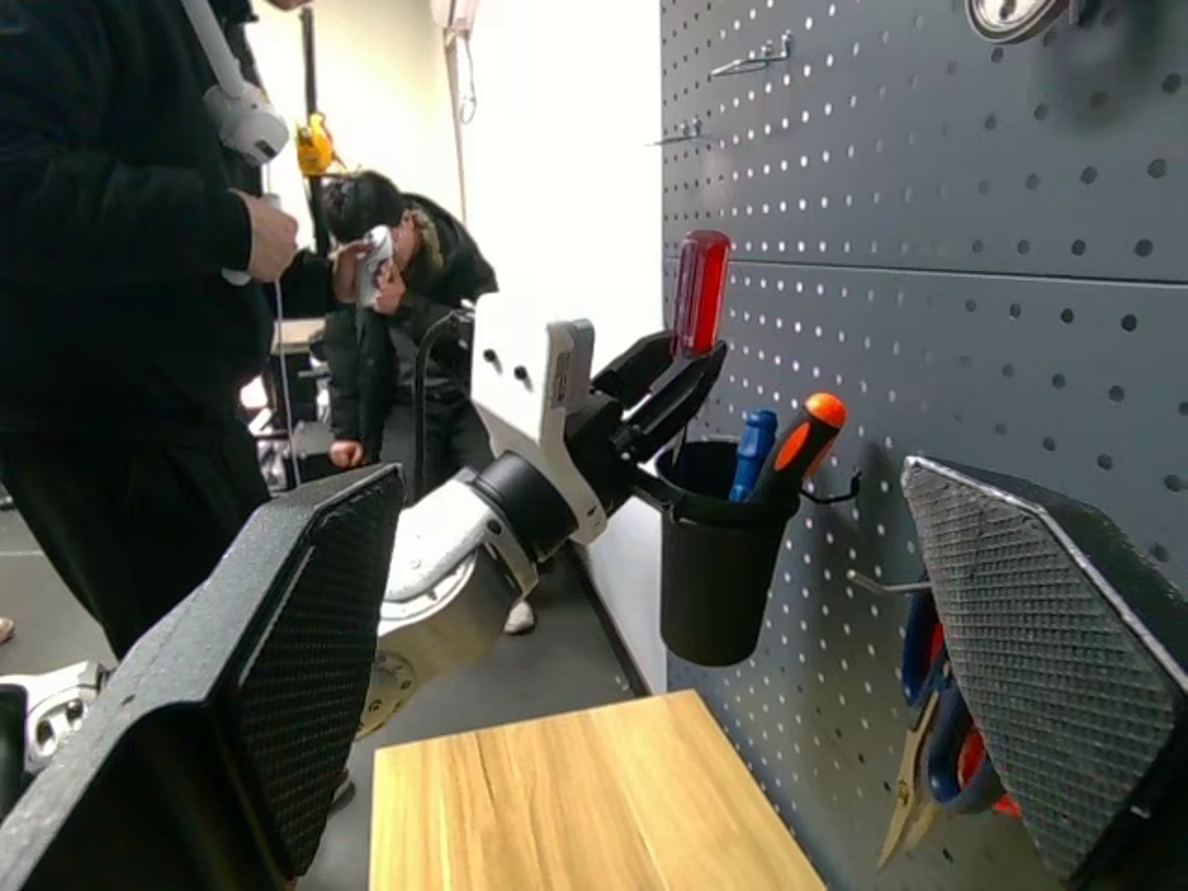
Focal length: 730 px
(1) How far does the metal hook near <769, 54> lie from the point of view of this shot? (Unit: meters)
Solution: About 0.437 meters
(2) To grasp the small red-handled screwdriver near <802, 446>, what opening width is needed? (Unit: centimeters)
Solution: About 2.4 centimeters
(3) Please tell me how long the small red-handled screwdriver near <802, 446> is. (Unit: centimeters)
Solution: About 6.6 centimeters
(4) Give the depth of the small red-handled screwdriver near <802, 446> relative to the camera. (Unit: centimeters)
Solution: About 38.2 centimeters
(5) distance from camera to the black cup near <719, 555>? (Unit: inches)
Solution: About 15.5 inches
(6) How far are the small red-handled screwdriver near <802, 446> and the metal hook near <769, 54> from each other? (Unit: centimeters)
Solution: About 24.3 centimeters
